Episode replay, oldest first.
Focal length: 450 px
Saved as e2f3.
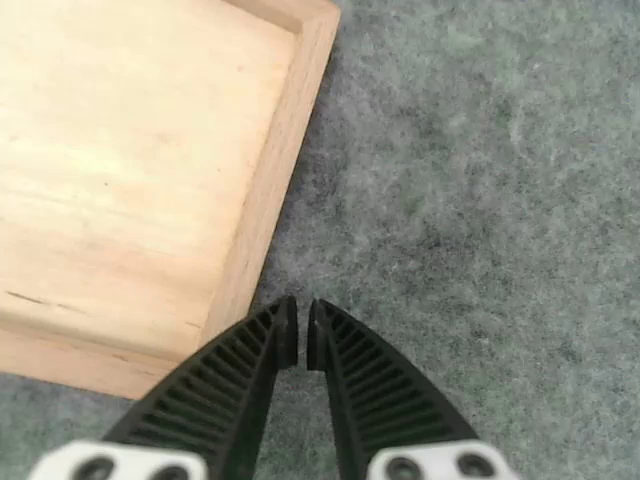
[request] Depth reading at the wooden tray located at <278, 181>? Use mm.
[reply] 134
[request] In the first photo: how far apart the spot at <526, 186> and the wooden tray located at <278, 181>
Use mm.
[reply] 91
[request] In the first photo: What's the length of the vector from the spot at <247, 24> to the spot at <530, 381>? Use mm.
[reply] 149
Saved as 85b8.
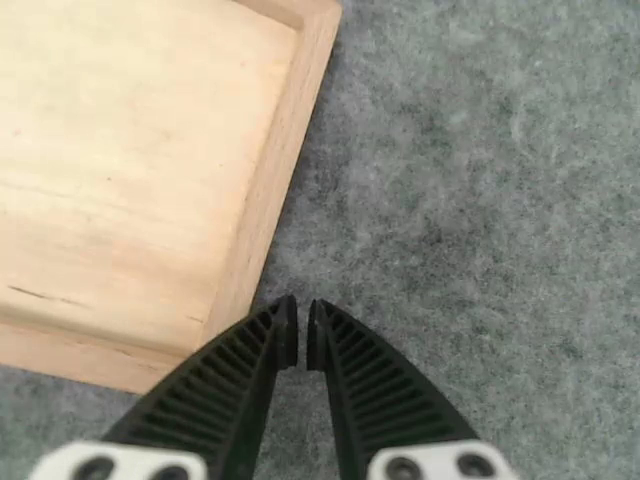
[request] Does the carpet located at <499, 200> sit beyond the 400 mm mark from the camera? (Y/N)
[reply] N
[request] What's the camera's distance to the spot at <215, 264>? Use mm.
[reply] 131
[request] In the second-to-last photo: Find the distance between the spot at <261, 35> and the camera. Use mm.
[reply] 138
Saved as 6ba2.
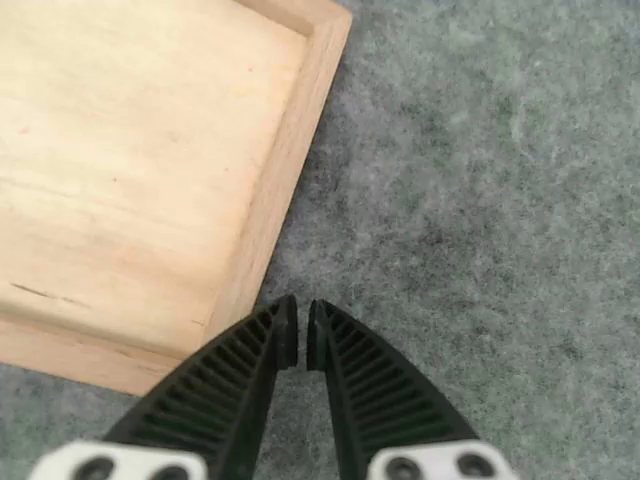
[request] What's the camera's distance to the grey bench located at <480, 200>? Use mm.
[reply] 157
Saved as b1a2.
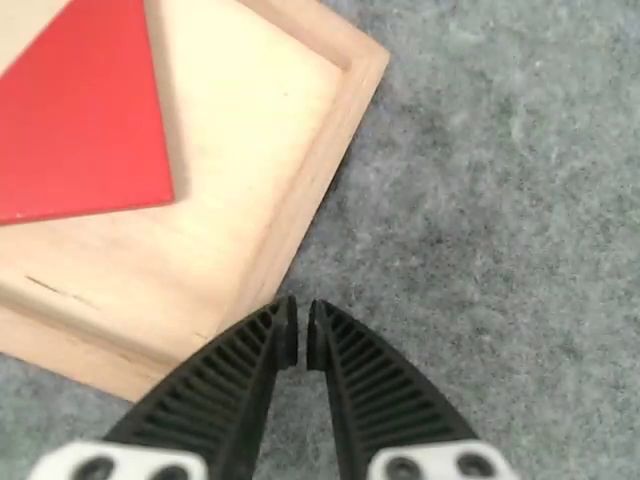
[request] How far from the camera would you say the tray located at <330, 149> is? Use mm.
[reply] 138
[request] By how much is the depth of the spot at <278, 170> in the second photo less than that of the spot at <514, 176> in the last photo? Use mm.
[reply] 28
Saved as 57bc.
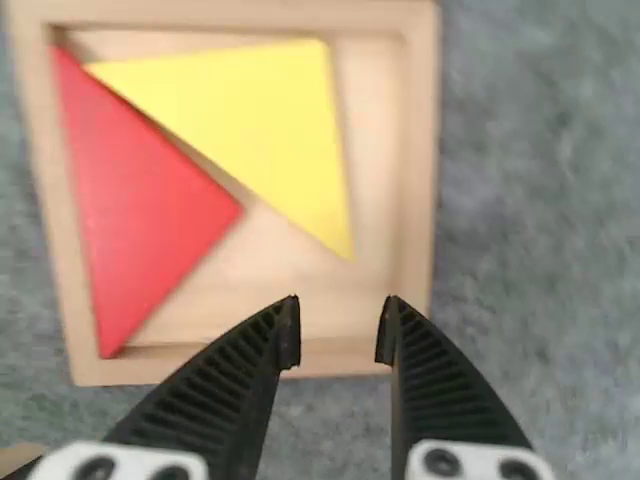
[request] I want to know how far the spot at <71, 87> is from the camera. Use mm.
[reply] 133
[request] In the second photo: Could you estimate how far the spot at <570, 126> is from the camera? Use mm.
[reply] 170
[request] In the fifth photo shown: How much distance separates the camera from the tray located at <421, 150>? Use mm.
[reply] 151
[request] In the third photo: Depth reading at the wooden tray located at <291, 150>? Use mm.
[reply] 132
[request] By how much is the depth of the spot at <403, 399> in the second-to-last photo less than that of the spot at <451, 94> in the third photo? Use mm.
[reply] 69
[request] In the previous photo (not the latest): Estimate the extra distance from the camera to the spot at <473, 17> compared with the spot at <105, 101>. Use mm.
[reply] 39
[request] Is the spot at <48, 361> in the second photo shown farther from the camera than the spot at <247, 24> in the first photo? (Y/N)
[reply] N
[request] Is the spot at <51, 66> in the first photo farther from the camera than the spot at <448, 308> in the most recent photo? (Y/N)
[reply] N
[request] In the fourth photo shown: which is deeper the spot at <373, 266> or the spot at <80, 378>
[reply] spot at <373, 266>
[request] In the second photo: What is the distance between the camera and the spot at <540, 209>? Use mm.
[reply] 163
